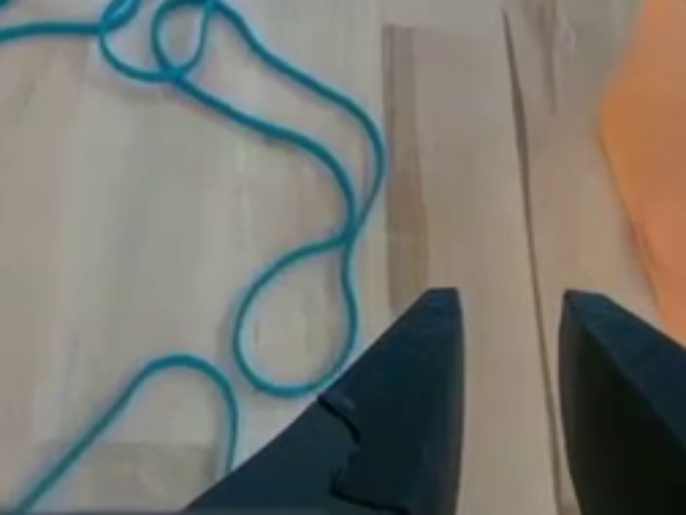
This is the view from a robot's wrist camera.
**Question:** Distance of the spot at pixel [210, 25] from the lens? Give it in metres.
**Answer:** 0.270

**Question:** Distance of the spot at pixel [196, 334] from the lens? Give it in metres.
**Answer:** 0.233

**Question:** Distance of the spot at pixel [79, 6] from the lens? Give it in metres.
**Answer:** 0.264

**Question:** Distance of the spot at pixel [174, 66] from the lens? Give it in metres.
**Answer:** 0.262

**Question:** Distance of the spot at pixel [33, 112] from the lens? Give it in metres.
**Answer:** 0.248

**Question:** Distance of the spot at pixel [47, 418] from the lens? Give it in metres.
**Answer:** 0.219

